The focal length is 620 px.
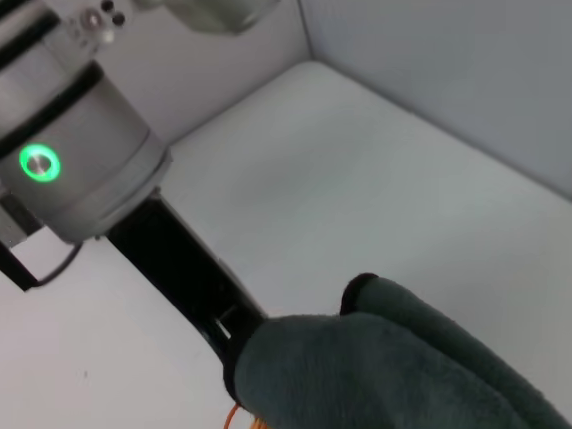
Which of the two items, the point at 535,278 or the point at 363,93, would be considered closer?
the point at 535,278

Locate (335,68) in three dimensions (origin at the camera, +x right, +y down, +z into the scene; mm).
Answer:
(59, -174, 741)

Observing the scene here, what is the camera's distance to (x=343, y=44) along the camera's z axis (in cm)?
71.9

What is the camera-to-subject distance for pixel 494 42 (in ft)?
1.66

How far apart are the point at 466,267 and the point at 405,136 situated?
0.583 feet

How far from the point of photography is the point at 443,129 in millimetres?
622

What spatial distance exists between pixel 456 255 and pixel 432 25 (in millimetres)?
206

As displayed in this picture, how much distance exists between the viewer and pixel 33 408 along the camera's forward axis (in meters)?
0.55

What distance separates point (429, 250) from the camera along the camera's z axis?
0.54 m

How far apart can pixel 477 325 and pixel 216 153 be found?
0.35 m

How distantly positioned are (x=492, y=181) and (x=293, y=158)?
8.08 inches

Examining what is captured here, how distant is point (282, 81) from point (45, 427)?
0.45 m

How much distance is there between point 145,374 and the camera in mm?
545

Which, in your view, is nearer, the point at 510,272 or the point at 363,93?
the point at 510,272

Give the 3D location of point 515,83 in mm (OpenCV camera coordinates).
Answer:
(187, -107, 516)

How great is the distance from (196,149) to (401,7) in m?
0.28

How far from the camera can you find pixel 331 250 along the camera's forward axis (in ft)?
1.88

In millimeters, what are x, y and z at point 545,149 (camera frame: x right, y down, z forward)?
(220, -56, 540)

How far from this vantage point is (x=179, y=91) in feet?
2.41

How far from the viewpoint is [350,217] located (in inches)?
23.25
